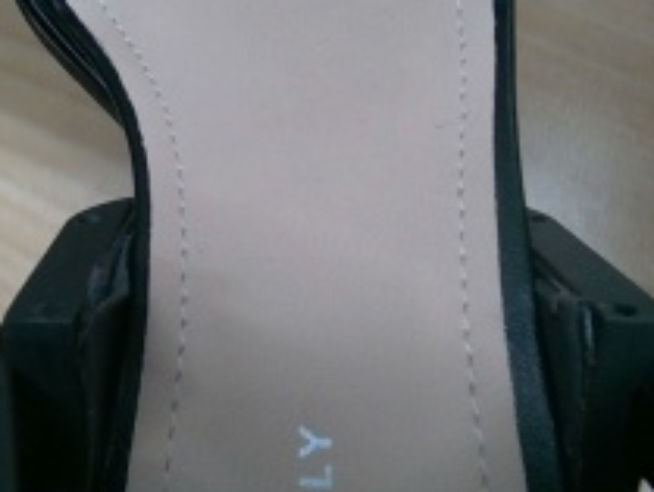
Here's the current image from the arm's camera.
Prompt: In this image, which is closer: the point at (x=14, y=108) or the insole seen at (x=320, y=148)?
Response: The insole seen at (x=320, y=148) is closer to the camera.

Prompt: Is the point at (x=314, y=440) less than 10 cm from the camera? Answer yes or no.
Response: yes

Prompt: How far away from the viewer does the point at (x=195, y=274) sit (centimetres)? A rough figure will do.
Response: Approximately 7 cm.

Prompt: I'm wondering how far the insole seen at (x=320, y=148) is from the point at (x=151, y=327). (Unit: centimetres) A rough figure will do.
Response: I'd say 3 cm.

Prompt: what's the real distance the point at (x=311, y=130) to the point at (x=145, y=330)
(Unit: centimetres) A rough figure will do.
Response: That's roughly 3 cm.

